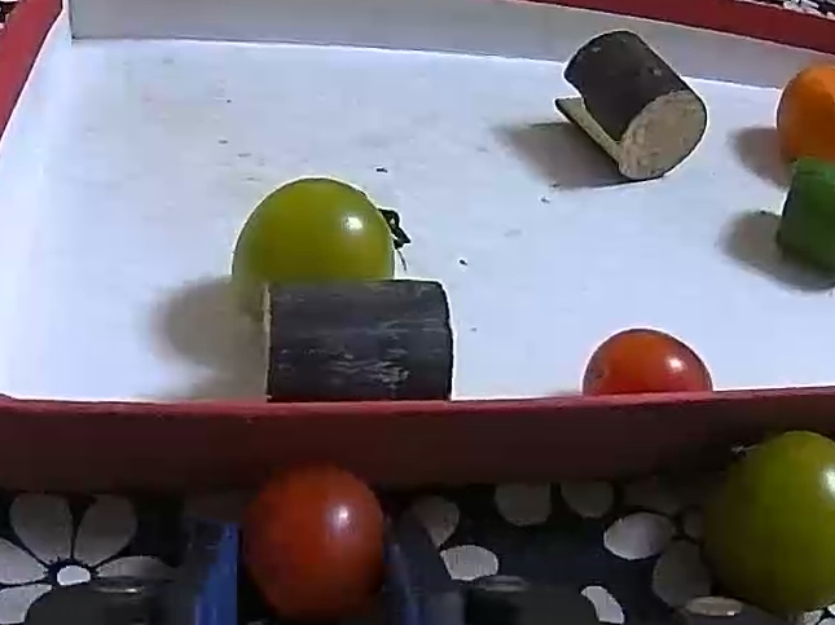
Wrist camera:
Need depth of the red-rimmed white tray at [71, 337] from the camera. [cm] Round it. 21 cm
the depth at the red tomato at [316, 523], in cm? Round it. 14 cm
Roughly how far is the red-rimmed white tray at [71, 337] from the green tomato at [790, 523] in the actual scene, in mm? 152 mm
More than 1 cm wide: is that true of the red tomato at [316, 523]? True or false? true
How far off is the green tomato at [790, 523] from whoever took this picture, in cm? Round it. 16 cm
